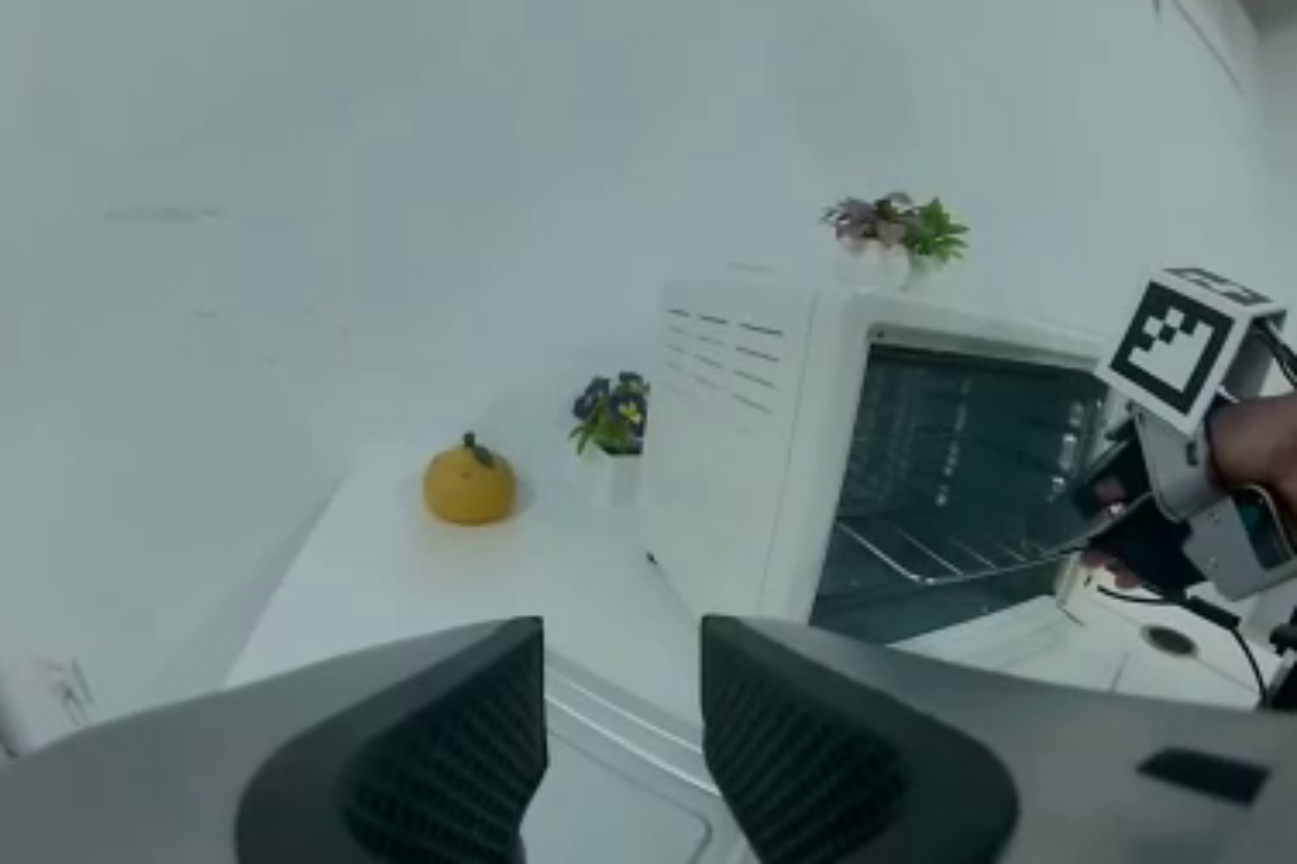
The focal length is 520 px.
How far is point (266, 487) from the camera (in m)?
0.56
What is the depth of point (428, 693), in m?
0.06
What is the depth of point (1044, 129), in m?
0.82
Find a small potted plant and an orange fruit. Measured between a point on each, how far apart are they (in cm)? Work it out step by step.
Small potted plant: at (617, 414), depth ≈ 59.8 cm
Orange fruit: at (473, 483), depth ≈ 51.5 cm
Difference in the image plane ≈ 16.1 cm
Depth difference = 59.8 − 51.5 = 8.3 cm
Straight-line distance = √(difference in the image plane² + depth difference²) = √(16.1² + 8.3²) = 18.1 cm
